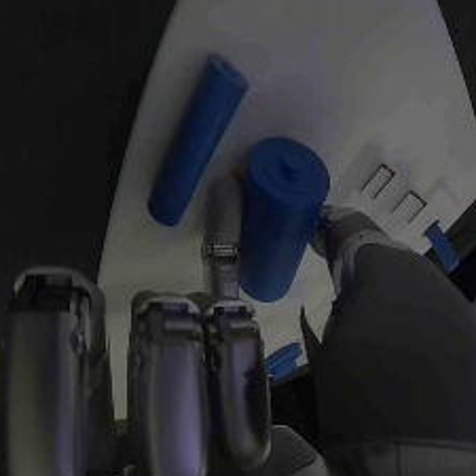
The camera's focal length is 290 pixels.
1. What's your best estimate of how long the longer blue peg is?
A: 10.2 centimeters
B: 4.8 centimeters
B
2. How much is the width of the longer blue peg?
1.2 centimeters
3. Which sits further from the lens, the longer blue peg or the stubby blue cylinder?
A: the longer blue peg
B: the stubby blue cylinder
B
